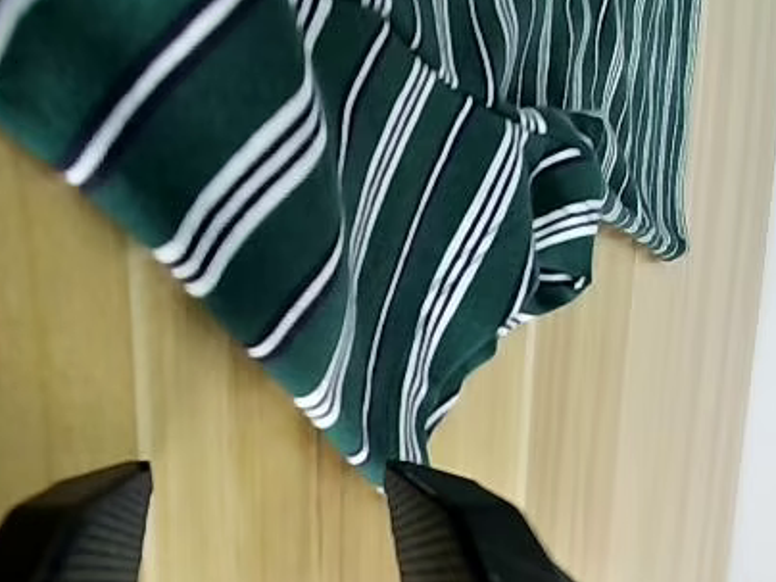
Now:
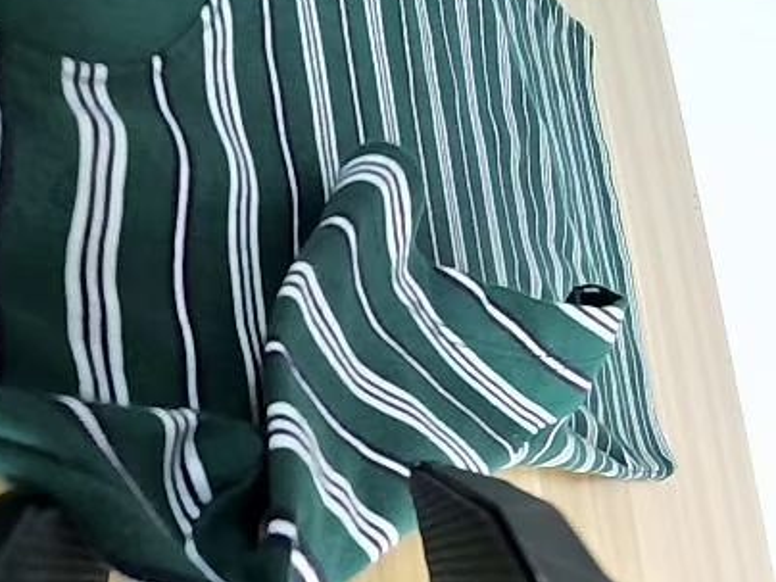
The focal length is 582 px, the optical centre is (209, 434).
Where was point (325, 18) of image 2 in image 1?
out of view
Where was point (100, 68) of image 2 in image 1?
out of view
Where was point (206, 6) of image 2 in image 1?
out of view
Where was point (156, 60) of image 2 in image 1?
out of view
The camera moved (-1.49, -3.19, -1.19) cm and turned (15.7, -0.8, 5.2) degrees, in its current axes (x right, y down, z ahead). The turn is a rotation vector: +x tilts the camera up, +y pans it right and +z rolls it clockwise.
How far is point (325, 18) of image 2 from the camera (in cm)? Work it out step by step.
In image 1: out of view, so can't triangulate
Depth by eye ≈ 18.7 cm
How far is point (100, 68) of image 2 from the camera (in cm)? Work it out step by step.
In image 1: out of view, so can't triangulate
Depth by eye ≈ 13.1 cm
